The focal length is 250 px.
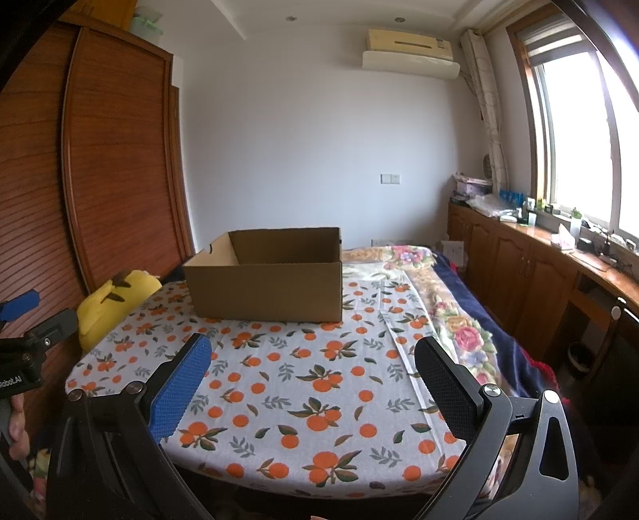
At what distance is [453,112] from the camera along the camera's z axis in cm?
167.8

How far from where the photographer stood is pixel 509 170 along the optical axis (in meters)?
1.410

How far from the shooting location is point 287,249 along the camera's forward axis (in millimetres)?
635

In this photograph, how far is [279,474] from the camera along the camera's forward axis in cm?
18.8

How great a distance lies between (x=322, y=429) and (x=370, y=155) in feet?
6.862

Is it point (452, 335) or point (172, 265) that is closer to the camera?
point (452, 335)

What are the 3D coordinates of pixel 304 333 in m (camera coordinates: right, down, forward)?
(-0.015, 0.121, 0.423)

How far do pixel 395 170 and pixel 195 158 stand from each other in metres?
1.874

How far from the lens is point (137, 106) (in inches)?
30.33

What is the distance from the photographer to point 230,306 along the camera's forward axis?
451mm

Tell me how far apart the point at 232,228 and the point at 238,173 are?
1.738ft

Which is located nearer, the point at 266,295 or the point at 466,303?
the point at 266,295

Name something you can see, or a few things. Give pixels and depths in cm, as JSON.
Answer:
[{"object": "open brown cardboard box", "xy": [266, 276], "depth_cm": 41.4}, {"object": "orange-fruit cloth", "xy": [320, 376], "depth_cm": 32.9}, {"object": "yellow plush toy", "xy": [114, 304], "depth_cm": 60.5}, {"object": "floral quilt", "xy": [443, 316], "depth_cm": 82.0}]

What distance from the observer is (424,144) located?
1843mm

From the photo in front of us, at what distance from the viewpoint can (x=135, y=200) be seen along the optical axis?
893 mm

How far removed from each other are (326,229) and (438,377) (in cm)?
54.4

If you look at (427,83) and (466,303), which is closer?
(466,303)

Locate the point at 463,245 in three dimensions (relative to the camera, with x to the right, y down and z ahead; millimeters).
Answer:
(1264, -164, 1783)
